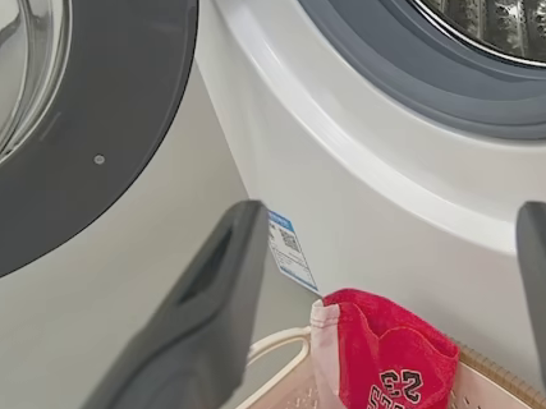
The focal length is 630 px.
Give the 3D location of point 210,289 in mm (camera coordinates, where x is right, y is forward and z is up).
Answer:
(-9, 90, -12)

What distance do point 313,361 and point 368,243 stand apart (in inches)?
4.36

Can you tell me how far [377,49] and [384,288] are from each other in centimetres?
24.1

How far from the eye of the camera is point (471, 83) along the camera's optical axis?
0.409 m

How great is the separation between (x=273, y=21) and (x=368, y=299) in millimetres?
239

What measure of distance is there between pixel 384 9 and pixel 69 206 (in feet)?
0.967

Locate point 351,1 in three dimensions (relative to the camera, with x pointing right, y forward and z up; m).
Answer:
(0.056, 0.452, 0.150)

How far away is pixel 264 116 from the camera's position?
1.870ft

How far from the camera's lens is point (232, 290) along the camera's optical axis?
89mm

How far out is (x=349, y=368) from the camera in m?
0.520

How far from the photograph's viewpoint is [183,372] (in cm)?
7.8

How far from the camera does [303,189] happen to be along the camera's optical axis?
59.3 centimetres

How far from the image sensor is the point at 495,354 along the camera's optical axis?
50.1cm

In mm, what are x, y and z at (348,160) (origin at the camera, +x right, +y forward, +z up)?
(61, 506, 36)

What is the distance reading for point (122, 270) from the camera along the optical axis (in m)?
0.926

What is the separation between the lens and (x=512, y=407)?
439 mm
